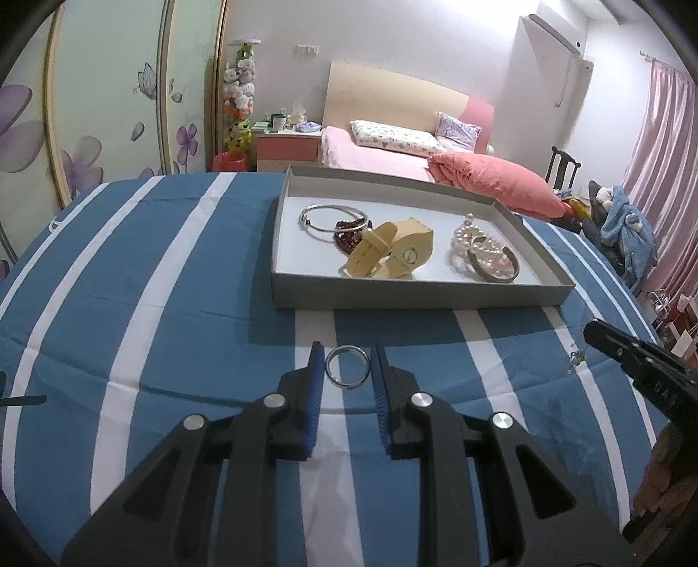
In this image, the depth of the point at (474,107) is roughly 1757 mm.
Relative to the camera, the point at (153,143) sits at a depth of 940 mm.
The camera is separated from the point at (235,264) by 214 mm.
